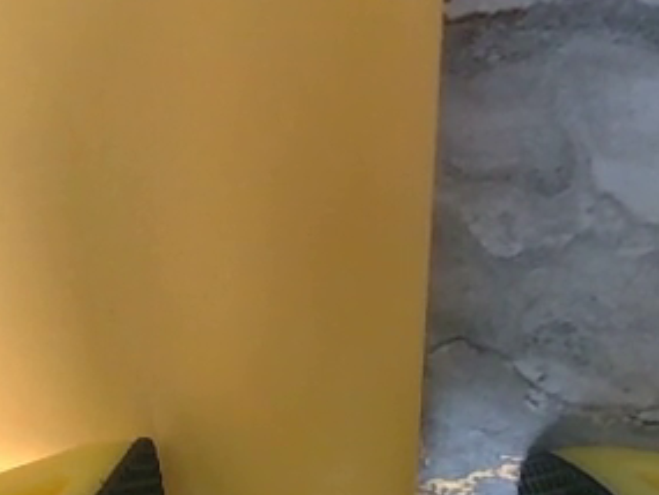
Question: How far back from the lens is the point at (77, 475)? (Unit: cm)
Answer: approx. 8.4 cm

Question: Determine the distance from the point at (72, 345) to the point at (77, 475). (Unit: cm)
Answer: approx. 1.3 cm

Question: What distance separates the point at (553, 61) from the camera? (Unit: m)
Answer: approx. 0.070 m

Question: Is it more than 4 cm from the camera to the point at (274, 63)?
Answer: yes

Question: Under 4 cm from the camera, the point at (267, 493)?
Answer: no

